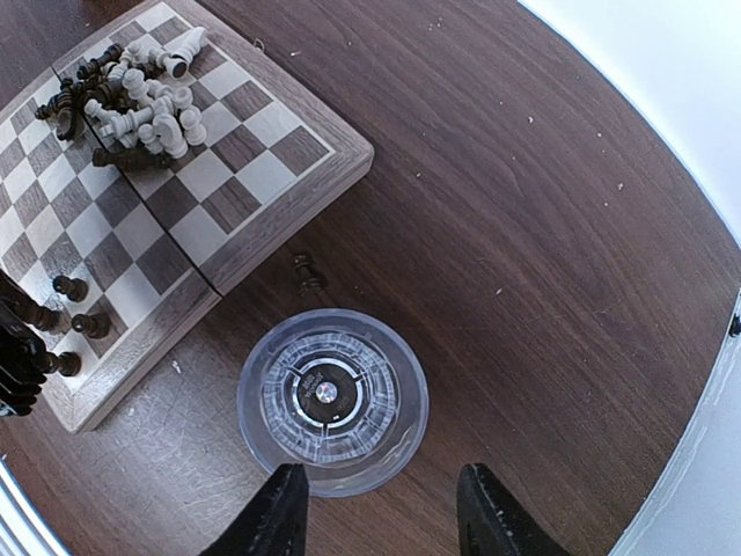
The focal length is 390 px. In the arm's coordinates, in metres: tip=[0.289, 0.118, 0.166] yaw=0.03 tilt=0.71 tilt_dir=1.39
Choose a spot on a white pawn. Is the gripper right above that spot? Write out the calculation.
White pawn: at (197, 133)
Going straight down, the gripper lands at: (341, 426)
Error right in the picture ≈ -0.102 m
Error up in the picture ≈ 0.187 m
Picture right, in the arm's axes = (cos(yaw), sin(yaw)) = (cos(0.03), sin(0.03)) = (1.000, 0.030)
Picture up, in the arm's axes = (-sin(yaw), cos(yaw)) = (-0.030, 1.000)
Move = error right · picture right + error up · picture up = -0.102 · (1.000, 0.030) + 0.187 · (-0.030, 1.000) = (-0.108, 0.184) m
Goal = tip + move = (0.289, 0.118) + (-0.108, 0.184) = (0.181, 0.302) m
Distance to move = √((-0.108)² + 0.184²) = 0.213 m
Lined up (within 0.02 m)? 0.213 ≥ 0.02, so no
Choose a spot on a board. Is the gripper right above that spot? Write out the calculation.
Board: at (160, 242)
Going straight down, the gripper lands at: (341, 426)
Error right in the picture ≈ -0.119 m
Error up in the picture ≈ 0.112 m
Picture right, in the arm's axes = (cos(yaw), sin(yaw)) = (cos(0.03), sin(0.03)) = (1.000, 0.030)
Picture up, in the arm's axes = (-sin(yaw), cos(yaw)) = (-0.030, 1.000)
Move = error right · picture right + error up · picture up = -0.119 · (1.000, 0.030) + 0.112 · (-0.030, 1.000) = (-0.122, 0.108) m
Goal = tip + move = (0.289, 0.118) + (-0.122, 0.108) = (0.167, 0.226) m
Distance to move = √((-0.122)² + 0.108²) = 0.163 m
Lined up (within 0.02 m)? 0.163 ≥ 0.02, so no
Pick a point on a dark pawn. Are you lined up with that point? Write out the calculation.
Dark pawn: at (75, 289)
Going straight down, the gripper lands at: (341, 426)
Error right in the picture ≈ -0.175 m
Error up in the picture ≈ 0.077 m
Picture right, in the arm's axes = (cos(yaw), sin(yaw)) = (cos(0.03), sin(0.03)) = (1.000, 0.030)
Picture up, in the arm's axes = (-sin(yaw), cos(yaw)) = (-0.030, 1.000)
Move = error right · picture right + error up · picture up = -0.175 · (1.000, 0.030) + 0.077 · (-0.030, 1.000) = (-0.177, 0.072) m
Goal = tip + move = (0.289, 0.118) + (-0.177, 0.072) = (0.112, 0.190) m
Distance to move = √((-0.177)² + 0.072²) = 0.191 m
Lined up (within 0.02 m)? 0.191 ≥ 0.02, so no
